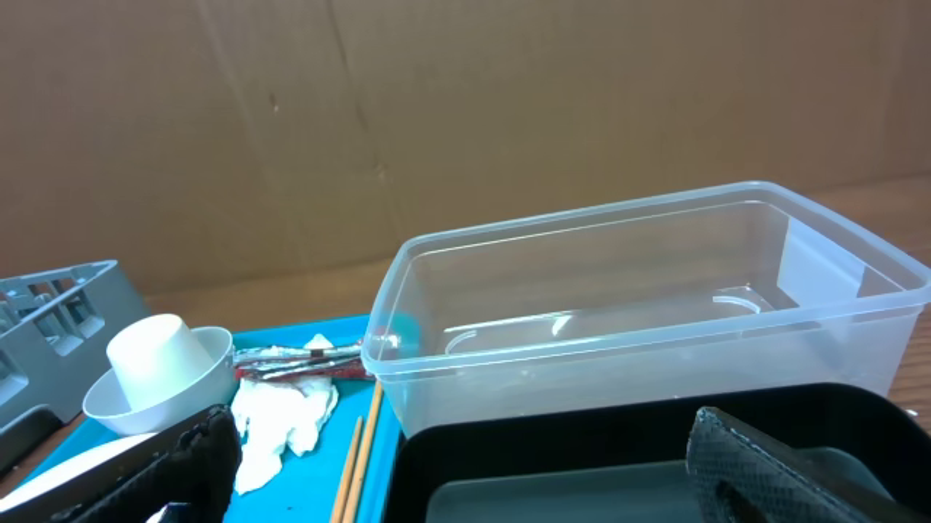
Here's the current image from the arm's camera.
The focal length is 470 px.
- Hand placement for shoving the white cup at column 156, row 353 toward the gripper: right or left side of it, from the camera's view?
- left
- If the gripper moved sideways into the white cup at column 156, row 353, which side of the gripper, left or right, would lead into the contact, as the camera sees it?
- left
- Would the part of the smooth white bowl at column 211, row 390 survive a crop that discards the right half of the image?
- yes
